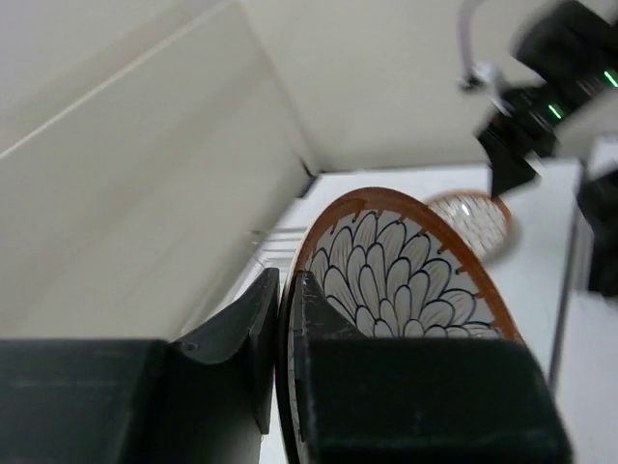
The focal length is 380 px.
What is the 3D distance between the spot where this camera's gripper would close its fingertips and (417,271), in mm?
106

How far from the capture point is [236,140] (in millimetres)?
998

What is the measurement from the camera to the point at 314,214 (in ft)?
3.43

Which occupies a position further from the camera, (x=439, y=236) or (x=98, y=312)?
(x=98, y=312)

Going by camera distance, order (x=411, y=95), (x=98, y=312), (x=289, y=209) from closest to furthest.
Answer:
(x=98, y=312) → (x=411, y=95) → (x=289, y=209)

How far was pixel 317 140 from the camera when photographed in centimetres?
116.8

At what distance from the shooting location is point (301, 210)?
109.2cm

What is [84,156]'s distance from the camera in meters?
0.72

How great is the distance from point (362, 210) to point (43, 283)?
2.295 feet

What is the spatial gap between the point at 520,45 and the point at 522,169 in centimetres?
14.9

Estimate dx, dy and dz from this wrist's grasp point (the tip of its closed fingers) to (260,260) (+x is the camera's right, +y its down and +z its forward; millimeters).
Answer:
(-104, 48, 855)

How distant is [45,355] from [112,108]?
2.765ft

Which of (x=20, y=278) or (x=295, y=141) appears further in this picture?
(x=295, y=141)

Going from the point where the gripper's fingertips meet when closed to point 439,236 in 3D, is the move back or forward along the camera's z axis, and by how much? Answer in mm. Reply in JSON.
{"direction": "forward", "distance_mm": 86}

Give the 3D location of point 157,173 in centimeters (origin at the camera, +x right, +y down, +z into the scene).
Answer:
(-31.9, -13.8, 83.7)

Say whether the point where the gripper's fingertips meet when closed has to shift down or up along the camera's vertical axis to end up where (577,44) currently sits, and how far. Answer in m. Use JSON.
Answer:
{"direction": "up", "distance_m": 0.216}

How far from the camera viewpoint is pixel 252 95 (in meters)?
1.02

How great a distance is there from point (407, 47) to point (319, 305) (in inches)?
34.62

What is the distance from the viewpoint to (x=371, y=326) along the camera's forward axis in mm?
188

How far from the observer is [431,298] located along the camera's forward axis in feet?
0.73

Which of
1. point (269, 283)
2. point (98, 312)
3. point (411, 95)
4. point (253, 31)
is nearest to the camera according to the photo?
point (269, 283)

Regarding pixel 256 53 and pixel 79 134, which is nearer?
pixel 79 134

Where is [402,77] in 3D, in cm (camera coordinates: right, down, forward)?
(23.7, -37.2, 88.8)

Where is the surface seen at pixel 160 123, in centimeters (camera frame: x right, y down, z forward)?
(-31.1, -24.8, 83.2)

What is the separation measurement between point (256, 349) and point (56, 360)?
47mm

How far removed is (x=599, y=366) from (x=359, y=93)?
2.499 feet

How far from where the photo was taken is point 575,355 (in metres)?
0.52
